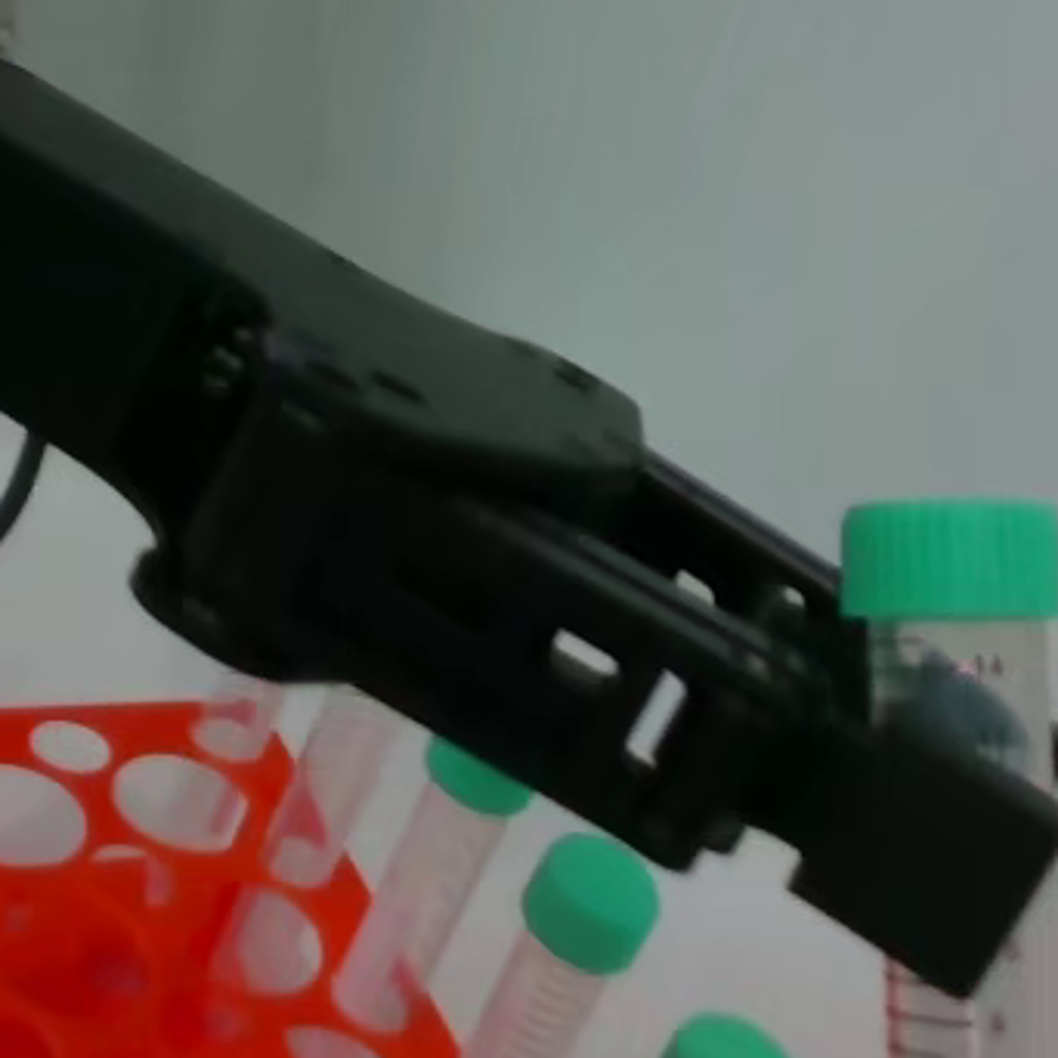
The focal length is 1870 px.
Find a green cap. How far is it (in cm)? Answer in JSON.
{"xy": [592, 895], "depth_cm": 29.5}
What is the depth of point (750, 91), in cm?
61.6
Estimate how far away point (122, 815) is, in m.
0.386
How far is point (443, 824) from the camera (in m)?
0.325
